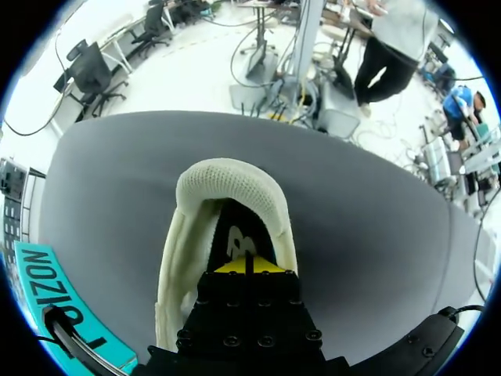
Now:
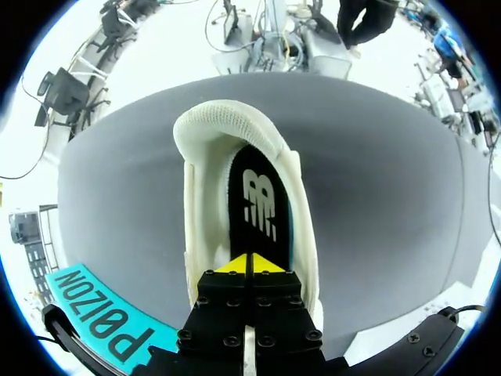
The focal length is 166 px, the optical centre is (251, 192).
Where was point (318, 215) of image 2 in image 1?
hidden
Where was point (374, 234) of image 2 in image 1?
[347, 298]
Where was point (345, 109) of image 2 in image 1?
[344, 175]
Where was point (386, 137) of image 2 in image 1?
[377, 206]
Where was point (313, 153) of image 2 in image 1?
[303, 215]
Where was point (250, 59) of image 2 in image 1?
[266, 98]
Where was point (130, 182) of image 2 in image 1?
[120, 193]
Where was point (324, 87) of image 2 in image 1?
[329, 149]
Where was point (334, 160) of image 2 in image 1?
[322, 225]
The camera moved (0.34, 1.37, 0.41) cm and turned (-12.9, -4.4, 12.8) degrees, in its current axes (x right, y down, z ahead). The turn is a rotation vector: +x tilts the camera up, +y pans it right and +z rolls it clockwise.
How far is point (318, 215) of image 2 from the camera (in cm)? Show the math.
Same point in image 1: hidden, so can't triangulate
Depth ≈ 16.5 cm
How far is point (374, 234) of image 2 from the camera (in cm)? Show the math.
Same point in image 1: (347, 298)
Lens distortion: too large to triangulate
Depth ≈ 15.3 cm
